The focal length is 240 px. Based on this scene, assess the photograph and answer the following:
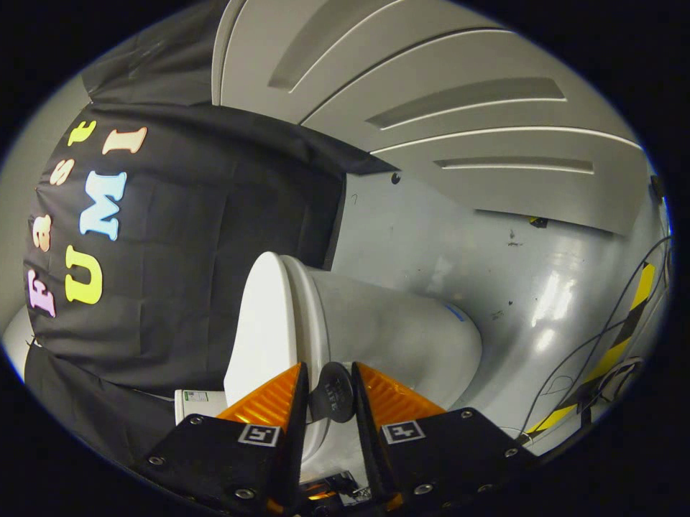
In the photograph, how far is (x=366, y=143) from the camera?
0.291 m

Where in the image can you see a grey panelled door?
(440, 108)

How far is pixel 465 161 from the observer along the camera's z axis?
10.24 inches

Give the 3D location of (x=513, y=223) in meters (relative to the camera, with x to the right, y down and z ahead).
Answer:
(0.350, -0.086, 0.393)

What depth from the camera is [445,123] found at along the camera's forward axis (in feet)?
0.592

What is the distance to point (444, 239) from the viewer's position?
55.3cm

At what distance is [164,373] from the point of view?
0.792 metres

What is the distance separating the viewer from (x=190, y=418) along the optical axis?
0.057m

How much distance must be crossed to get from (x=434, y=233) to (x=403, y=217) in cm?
14.1

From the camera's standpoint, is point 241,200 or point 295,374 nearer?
point 295,374

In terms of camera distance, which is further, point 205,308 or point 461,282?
point 205,308

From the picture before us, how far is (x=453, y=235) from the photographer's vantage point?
53.0 centimetres

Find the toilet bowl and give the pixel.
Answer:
(403,337)

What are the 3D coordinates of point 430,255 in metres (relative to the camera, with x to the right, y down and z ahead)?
(0.222, -0.011, 0.588)

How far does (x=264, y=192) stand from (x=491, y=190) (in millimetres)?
946

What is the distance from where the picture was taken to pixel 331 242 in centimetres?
115.5

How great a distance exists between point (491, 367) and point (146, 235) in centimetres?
134.1

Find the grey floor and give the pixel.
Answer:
(511, 273)

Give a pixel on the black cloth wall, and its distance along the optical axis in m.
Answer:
(187, 237), 0.877 m

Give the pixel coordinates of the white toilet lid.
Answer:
[263,323]

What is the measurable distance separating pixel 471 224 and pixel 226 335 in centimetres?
111.2

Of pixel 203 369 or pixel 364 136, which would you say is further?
pixel 203 369
